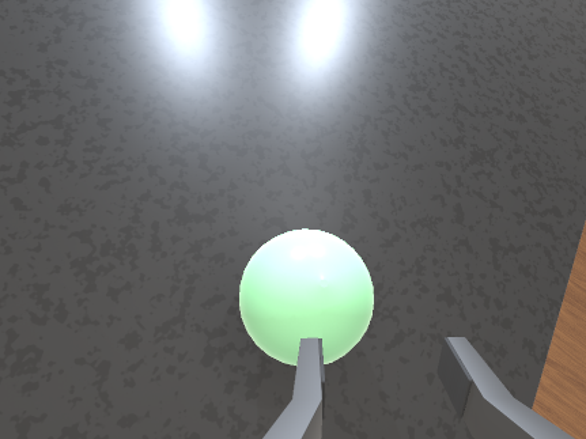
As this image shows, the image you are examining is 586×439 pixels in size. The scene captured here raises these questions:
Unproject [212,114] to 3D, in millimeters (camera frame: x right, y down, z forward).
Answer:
(-56, -73, 229)

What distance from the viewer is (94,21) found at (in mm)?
240

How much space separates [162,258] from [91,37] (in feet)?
0.566

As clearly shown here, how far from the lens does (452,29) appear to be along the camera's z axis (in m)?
0.316

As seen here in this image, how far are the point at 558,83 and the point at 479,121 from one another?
0.124 m

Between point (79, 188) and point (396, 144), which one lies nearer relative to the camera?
point (79, 188)

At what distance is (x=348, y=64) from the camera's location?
272 millimetres

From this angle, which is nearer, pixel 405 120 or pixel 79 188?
pixel 79 188

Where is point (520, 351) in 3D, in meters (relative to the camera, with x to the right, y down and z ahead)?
(0.152, 0.088, 0.203)

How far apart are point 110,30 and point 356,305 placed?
258 mm

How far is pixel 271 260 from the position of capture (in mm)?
138

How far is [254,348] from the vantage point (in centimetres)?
17.6

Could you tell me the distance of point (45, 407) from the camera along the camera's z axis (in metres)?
0.151

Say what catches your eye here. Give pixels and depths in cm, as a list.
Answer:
- ball (306, 295): 12.6 cm

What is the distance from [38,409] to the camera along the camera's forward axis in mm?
150

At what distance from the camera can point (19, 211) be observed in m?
0.182

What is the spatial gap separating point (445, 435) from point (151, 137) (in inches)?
10.10

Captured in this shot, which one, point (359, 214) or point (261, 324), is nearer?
point (261, 324)
